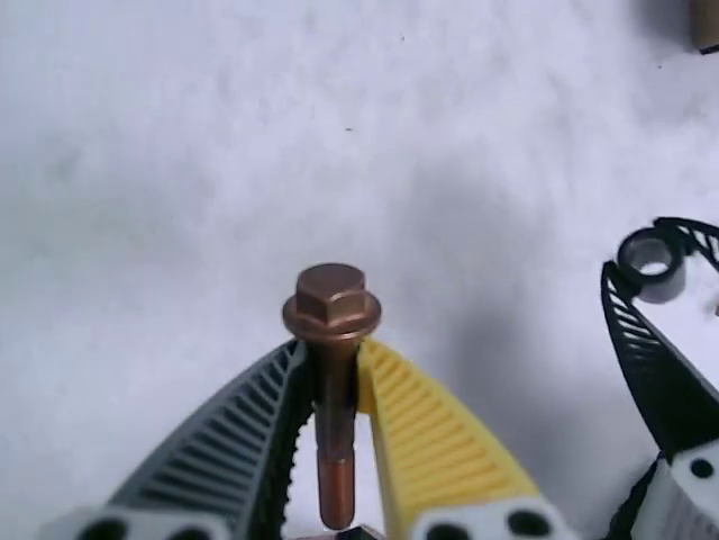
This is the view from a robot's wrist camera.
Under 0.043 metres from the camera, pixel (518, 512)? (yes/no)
no
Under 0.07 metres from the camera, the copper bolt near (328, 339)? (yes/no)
no
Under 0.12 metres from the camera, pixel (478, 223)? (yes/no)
no
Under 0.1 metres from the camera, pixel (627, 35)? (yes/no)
no
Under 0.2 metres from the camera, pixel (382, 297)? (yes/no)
no
